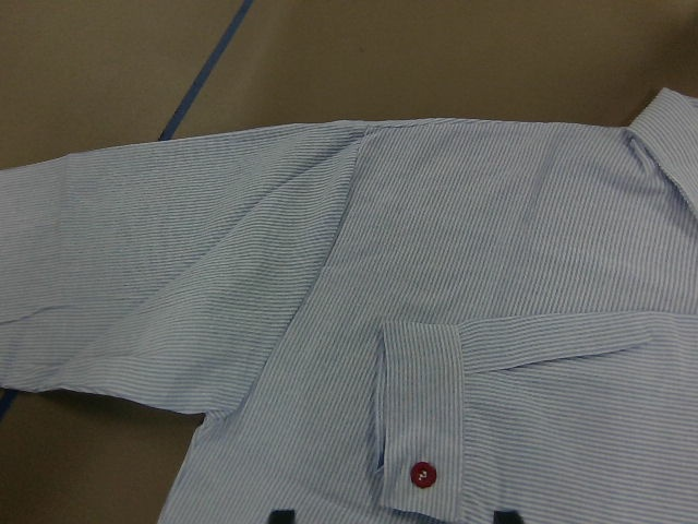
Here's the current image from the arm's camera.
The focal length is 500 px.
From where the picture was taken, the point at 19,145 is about 41.6 centimeters away.
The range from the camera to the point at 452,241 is 32.2 centimeters.
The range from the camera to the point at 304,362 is 30.2 centimeters.
